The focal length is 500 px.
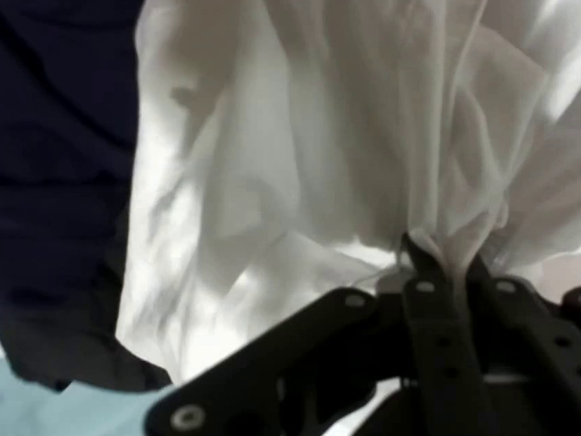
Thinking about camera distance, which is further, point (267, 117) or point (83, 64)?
point (83, 64)

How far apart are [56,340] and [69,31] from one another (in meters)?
0.211

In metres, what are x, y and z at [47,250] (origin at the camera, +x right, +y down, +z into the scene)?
(-0.134, 0.018, 0.301)

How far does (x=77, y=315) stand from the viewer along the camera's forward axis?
361 millimetres

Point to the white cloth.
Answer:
(319, 129)

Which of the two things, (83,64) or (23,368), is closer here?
(83,64)

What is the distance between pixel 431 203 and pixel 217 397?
0.084 meters

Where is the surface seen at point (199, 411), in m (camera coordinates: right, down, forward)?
(-0.015, 0.033, 0.089)

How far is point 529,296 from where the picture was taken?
0.117m

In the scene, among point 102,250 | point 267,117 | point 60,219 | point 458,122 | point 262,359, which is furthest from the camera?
point 102,250

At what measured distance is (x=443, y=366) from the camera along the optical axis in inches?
3.48

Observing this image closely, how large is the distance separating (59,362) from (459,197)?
0.319 m

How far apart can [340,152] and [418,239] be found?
41 millimetres

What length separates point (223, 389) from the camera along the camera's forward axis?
0.094m

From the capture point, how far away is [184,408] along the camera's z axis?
0.293 ft

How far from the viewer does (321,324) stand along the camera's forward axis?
11.1cm

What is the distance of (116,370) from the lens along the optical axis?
0.384 meters

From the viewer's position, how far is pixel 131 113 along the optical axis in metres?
0.267
